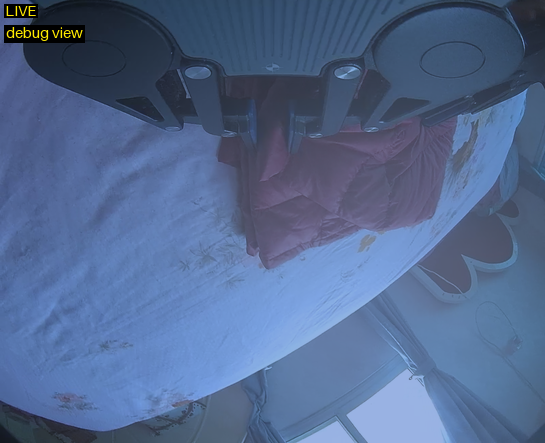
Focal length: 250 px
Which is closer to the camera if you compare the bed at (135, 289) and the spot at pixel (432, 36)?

the spot at pixel (432, 36)

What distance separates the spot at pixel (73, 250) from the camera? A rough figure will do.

18cm

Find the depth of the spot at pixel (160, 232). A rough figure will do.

21cm

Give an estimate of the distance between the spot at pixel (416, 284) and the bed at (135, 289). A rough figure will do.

174cm

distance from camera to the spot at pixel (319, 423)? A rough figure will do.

101cm

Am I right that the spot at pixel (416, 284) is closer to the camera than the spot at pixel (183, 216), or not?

no

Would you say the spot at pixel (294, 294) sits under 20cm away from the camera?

no

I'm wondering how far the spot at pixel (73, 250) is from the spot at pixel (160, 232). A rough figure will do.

9cm

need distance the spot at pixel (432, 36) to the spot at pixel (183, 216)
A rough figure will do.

22cm

